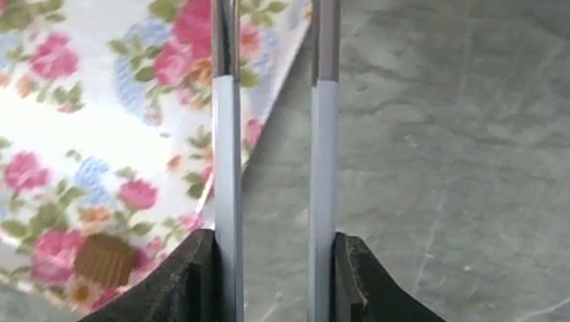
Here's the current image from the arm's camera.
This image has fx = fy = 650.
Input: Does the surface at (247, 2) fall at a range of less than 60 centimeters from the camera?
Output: Yep
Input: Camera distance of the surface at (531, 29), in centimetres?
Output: About 26 centimeters
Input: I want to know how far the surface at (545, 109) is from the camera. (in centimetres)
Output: About 27 centimeters
